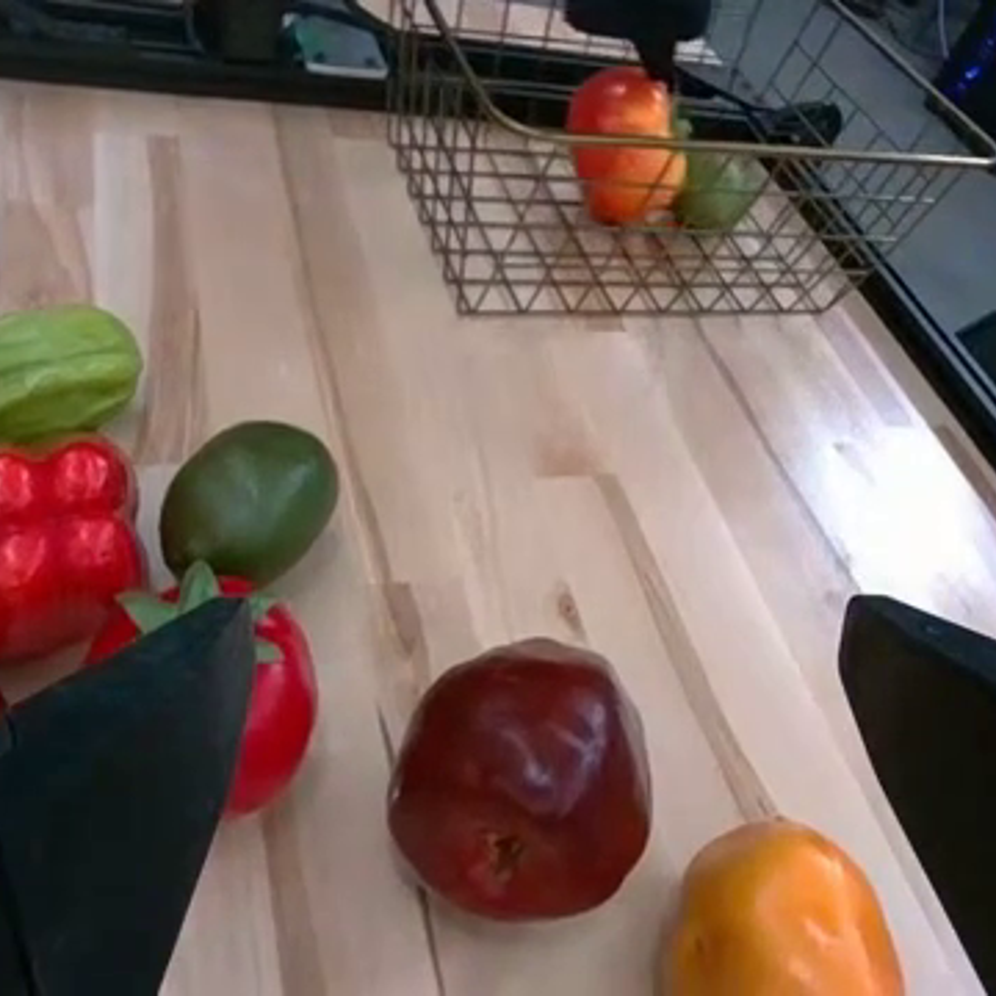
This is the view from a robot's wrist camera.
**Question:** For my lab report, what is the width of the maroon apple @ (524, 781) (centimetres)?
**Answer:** 7.3 centimetres.

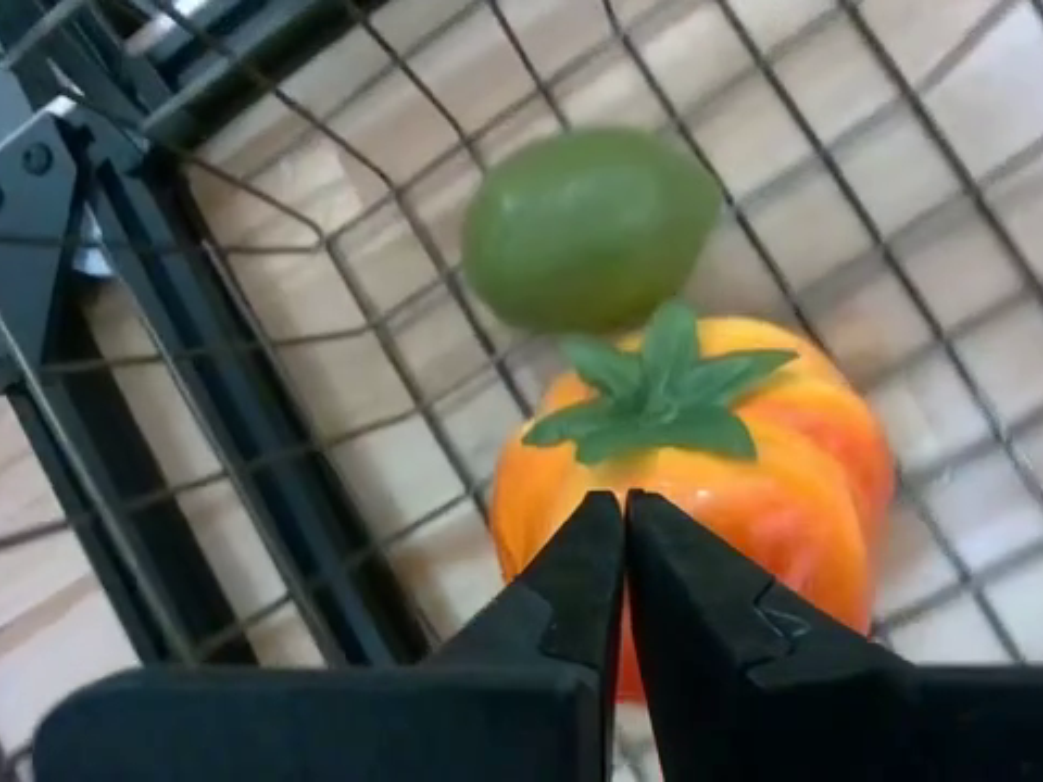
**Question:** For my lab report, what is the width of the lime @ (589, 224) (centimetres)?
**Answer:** 5.1 centimetres.

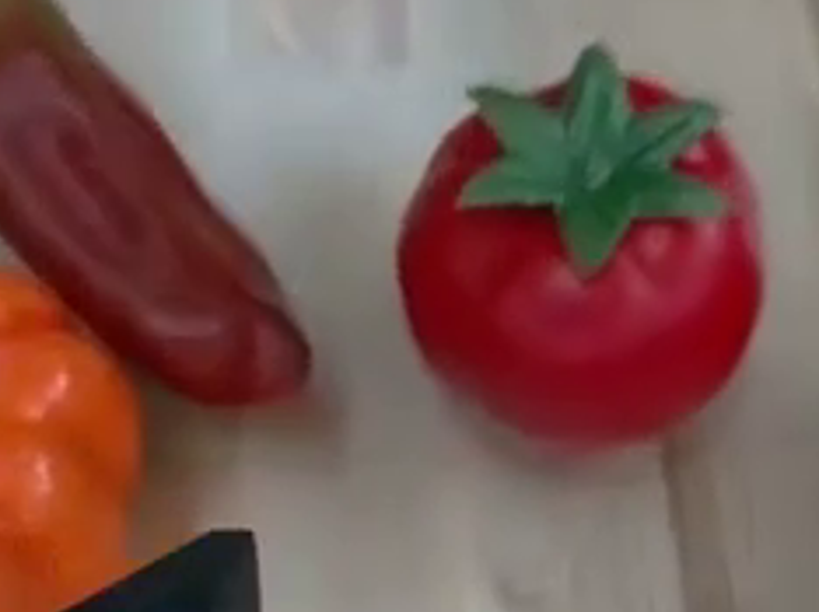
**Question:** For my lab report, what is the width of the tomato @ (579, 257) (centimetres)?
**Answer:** 6.3 centimetres.

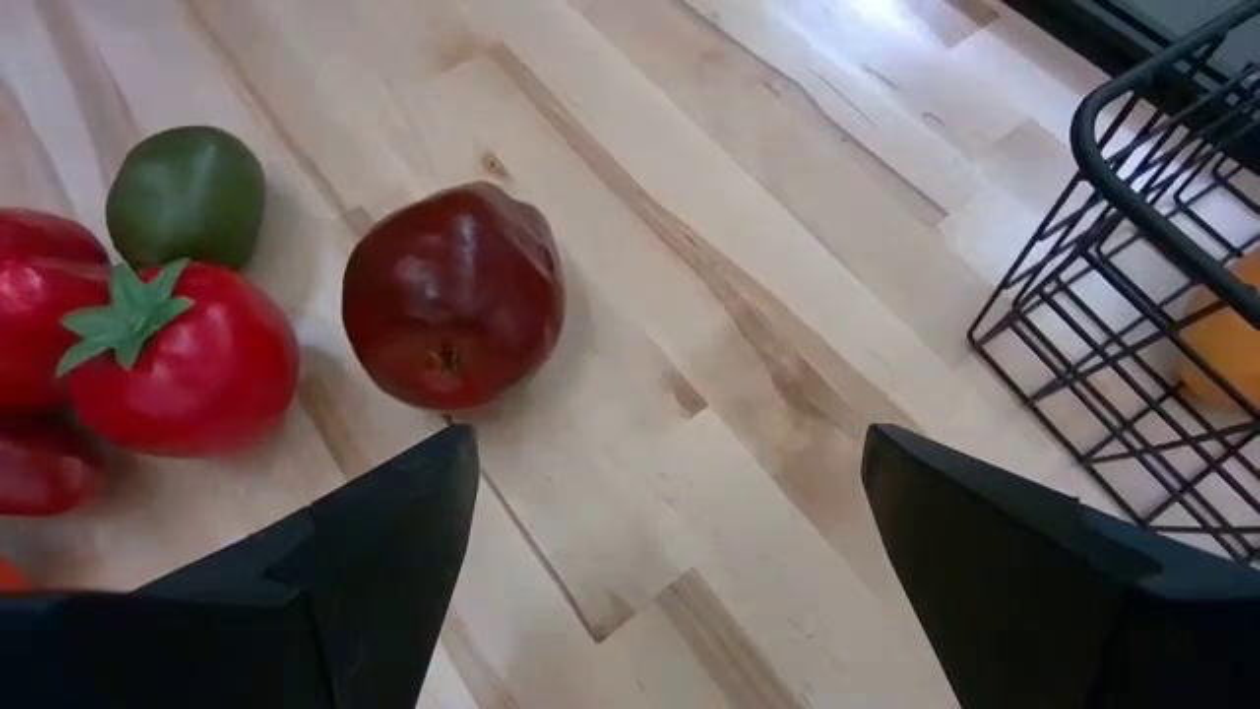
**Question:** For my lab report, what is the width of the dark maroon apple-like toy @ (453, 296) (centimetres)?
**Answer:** 7.6 centimetres.

